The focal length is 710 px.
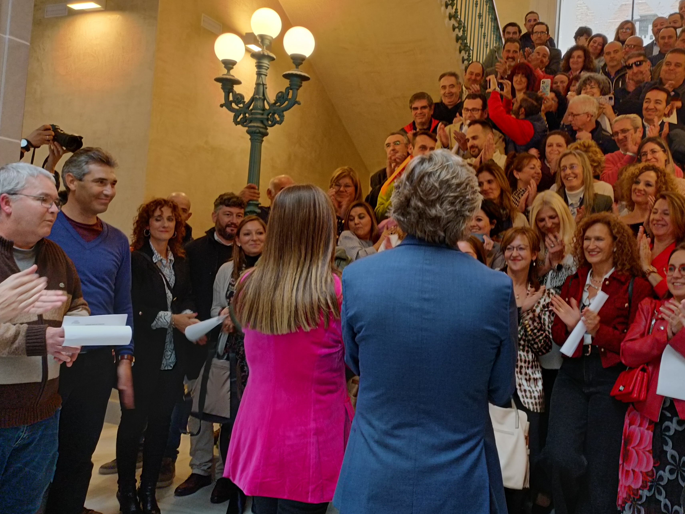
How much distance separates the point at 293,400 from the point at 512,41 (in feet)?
23.0

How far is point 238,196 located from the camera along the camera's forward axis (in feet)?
15.8

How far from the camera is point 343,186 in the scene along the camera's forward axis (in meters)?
5.36

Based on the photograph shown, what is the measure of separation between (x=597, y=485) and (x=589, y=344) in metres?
0.63

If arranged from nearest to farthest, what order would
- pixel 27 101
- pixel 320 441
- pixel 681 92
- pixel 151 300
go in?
pixel 320 441, pixel 151 300, pixel 681 92, pixel 27 101

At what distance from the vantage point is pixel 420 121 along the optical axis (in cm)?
663

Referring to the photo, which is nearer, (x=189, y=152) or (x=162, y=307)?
(x=162, y=307)

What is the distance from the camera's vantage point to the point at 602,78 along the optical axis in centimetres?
676

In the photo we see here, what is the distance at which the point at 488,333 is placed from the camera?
186 centimetres

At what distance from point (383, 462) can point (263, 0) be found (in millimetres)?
7236

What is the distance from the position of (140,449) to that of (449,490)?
3121 mm

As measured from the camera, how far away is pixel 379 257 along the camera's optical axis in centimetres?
195

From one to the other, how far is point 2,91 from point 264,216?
2.38 meters

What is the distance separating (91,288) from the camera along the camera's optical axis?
10.8ft

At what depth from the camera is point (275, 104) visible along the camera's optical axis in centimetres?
570

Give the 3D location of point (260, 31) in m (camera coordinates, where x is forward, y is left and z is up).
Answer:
(5.48, 0.63, 1.74)

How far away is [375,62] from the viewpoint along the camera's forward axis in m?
8.64

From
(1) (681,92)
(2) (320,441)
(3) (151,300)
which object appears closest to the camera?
(2) (320,441)

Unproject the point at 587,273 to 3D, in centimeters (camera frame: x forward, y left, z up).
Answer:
(346, -121, -8)

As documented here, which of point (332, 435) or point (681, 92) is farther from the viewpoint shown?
point (681, 92)

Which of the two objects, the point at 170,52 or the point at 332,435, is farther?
the point at 170,52

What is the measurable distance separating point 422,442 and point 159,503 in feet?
9.02

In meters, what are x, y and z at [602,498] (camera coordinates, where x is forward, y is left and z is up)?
(3.15, -1.17, -1.08)
